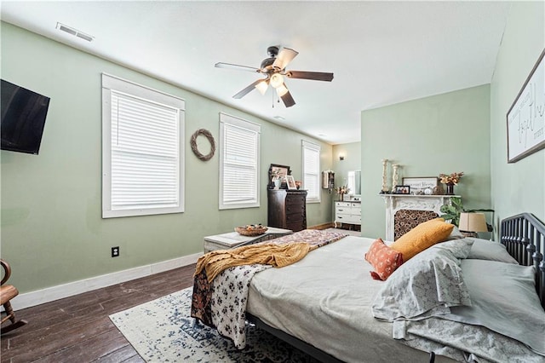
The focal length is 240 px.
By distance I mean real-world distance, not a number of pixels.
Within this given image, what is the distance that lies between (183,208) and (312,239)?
221cm

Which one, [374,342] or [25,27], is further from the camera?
[25,27]

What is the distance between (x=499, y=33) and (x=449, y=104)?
1676mm

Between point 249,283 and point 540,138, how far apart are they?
1916 mm

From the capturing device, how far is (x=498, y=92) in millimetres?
2941

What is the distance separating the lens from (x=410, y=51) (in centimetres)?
281

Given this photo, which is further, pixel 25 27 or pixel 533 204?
pixel 25 27

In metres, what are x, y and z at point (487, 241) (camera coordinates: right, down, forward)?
(1.80, 0.50, 2.01)

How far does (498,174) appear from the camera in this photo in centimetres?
298

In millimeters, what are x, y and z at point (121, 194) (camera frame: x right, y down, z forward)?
(-1989, 174, 3160)

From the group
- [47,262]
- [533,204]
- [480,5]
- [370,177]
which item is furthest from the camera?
[370,177]

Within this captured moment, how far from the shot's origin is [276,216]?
525 centimetres

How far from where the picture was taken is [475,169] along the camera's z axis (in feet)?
12.5

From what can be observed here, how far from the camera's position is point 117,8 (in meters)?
2.16

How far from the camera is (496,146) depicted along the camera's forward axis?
318 centimetres

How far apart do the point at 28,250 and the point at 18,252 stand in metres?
0.07

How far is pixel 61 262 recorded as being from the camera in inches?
105

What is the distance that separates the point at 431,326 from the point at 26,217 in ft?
11.5

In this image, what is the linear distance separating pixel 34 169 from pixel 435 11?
423cm

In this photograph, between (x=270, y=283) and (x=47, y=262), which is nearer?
(x=270, y=283)

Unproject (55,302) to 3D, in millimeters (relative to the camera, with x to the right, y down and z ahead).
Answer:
(-2307, 1283, 2557)

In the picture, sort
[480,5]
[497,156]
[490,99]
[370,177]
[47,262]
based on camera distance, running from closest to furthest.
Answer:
[480,5] < [47,262] < [497,156] < [490,99] < [370,177]

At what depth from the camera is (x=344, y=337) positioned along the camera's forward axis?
123cm
